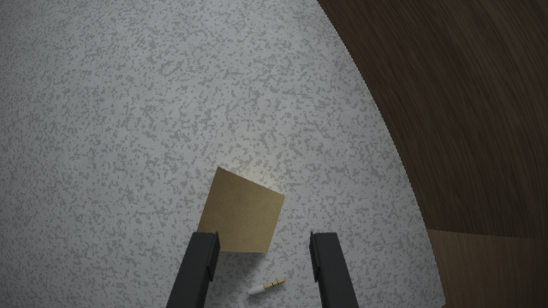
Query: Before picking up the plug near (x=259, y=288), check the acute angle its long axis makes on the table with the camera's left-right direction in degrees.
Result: 21 deg
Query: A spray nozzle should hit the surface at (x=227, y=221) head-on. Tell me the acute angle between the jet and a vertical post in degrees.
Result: 53 deg
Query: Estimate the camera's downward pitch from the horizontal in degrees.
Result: 78 deg
